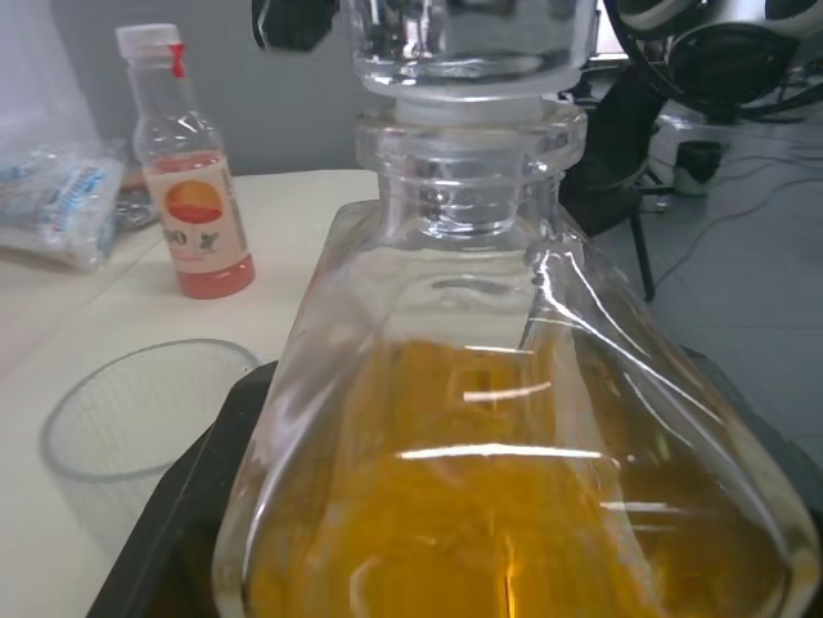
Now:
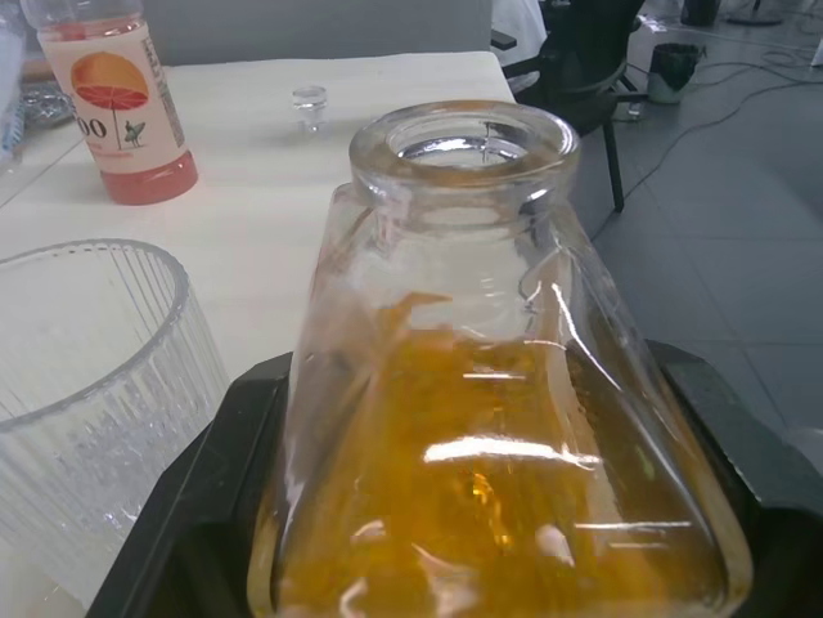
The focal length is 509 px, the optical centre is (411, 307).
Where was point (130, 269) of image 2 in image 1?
[217, 362]
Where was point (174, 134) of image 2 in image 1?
[239, 241]
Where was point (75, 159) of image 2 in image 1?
[154, 258]
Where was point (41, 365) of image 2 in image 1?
[147, 433]
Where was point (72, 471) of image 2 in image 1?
hidden
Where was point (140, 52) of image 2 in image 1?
[219, 178]
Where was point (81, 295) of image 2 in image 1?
[179, 381]
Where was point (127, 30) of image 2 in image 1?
[211, 162]
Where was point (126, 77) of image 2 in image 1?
[206, 198]
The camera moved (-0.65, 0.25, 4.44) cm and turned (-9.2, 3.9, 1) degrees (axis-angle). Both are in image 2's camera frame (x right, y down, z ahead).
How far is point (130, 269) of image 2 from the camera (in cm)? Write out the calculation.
Match in image 1: (217, 362)
Lens distortion: small
Without the rotation = (217, 362) rotated by (9.2, -3.9, -1) degrees = (178, 284)
Disparity in x = 178 - 130 = 48 px
Pixels from centre = 178 - 411 = -233 px
Depth = (focal length * move right - pixels from centre * move ahead) / disparity = (509 * (-0.65) - (-233) * 4.44) / 48 = (-330.85 - (-1034.52)) / 48 = 703.67 / 48 = 14.7 cm
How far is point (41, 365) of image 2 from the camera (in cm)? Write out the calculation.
Match in image 1: (147, 433)
Lens distortion: small
Without the rotation = (147, 433) rotated by (9.2, -3.9, -1) degrees = (111, 357)
Disparity in x = 111 - 41 = 70 px
Pixels from centre = 111 - 411 = -300 px
Depth = (focal length * move right - pixels from centre * move ahead) / disparity = (509 * (-0.65) - (-300) * 4.44) / 70 = (-330.85 - (-1332)) / 70 = 1001.15 / 70 = 14.3 cm
